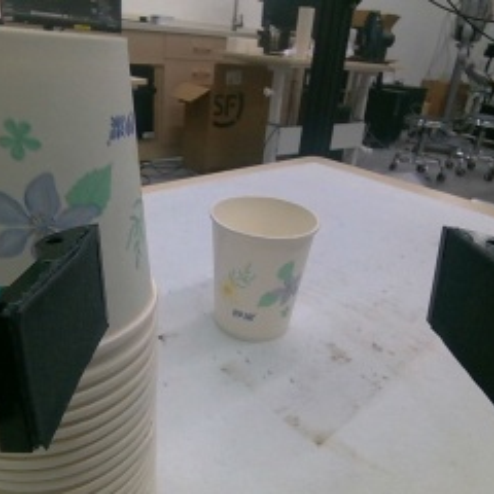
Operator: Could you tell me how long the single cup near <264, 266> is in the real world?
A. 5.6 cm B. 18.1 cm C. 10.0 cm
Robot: C.
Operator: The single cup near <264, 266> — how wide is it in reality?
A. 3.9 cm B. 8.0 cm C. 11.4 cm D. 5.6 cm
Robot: D.
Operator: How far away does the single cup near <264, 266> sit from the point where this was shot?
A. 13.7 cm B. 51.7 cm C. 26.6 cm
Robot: C.
